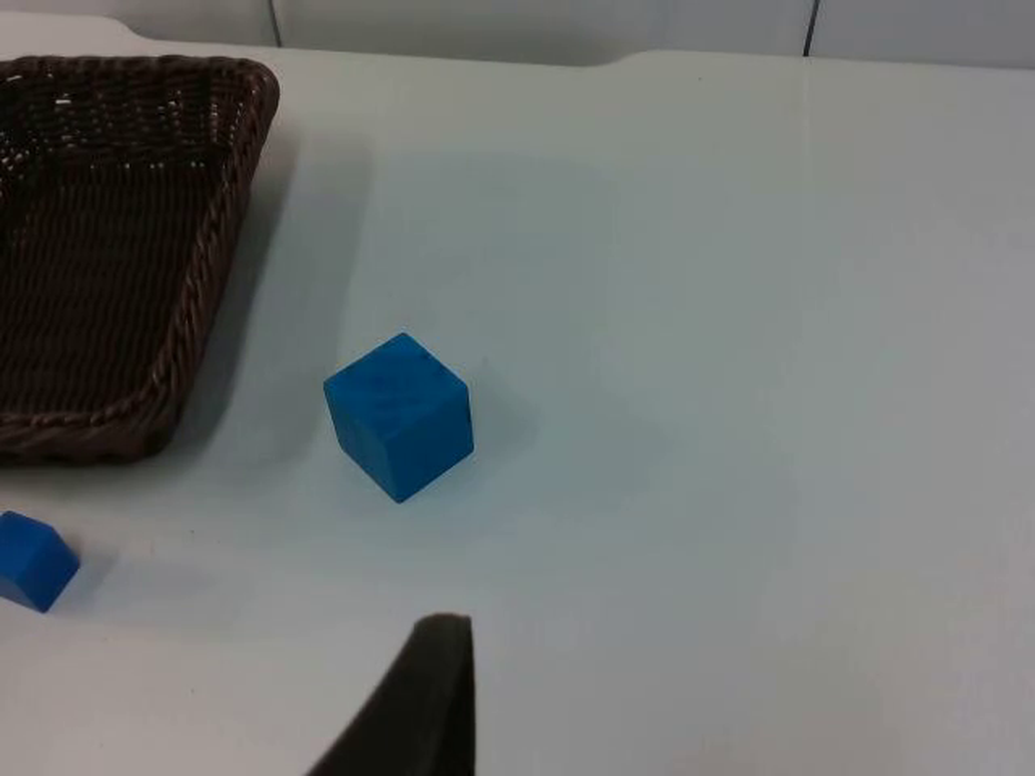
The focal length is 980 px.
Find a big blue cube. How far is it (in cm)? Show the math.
Location: (400, 417)
Endpoints: (360, 358), (445, 471)
Apparent size = sqrt((445 - 360)^2 + (471 - 358)^2) = 141 px
True size: about 6.7 cm
Distance from the camera = focal length * true size / apparent size = 980 * 6.7 / 141 = 46.6 cm
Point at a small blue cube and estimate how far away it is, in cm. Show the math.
Location: (33, 560)
Endpoints: (39, 521), (39, 611)
Apparent size = 611 - 521 = 90 px
True size: about 3.9 cm
Distance from the camera = focal length * true size / apparent size = 980 * 3.9 / 90 = 42.5 cm
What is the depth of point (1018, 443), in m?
0.483
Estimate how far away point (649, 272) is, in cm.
56.8
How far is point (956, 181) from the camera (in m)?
0.615
